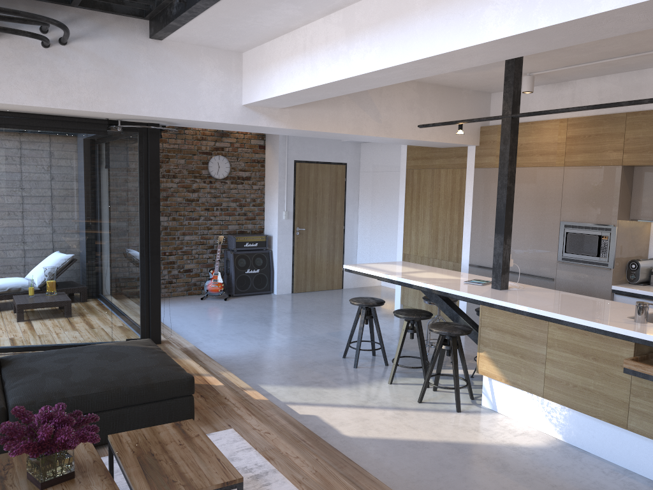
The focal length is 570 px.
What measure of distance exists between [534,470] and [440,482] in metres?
0.65

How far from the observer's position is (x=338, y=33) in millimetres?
3707

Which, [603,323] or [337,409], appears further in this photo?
[337,409]

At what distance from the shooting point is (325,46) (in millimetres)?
3840

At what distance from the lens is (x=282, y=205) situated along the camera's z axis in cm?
887

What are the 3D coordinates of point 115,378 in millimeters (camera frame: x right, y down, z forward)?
(-1244, 735, 3327)

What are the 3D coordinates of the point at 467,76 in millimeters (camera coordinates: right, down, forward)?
(1424, -1790, 5728)

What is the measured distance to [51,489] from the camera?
214 centimetres

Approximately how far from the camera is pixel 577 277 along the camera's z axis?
5652 mm

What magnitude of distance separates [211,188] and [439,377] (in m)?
5.17

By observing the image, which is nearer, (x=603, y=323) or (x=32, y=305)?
(x=603, y=323)

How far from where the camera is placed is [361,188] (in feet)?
31.4

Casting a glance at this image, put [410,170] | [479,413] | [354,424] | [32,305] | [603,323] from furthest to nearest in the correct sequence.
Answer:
1. [410,170]
2. [32,305]
3. [479,413]
4. [354,424]
5. [603,323]

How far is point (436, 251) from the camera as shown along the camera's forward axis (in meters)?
7.33

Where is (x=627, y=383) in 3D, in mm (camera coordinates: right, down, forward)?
(1845, 796, 3463)

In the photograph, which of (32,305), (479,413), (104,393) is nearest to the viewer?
(104,393)

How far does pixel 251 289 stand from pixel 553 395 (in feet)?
18.6

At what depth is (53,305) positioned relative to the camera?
5093 millimetres

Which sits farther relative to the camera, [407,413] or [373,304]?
[373,304]

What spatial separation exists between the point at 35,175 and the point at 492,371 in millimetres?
4174

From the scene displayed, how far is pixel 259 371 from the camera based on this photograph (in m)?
5.26

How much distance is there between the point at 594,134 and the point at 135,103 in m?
4.20

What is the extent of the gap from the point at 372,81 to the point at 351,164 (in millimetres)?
5758
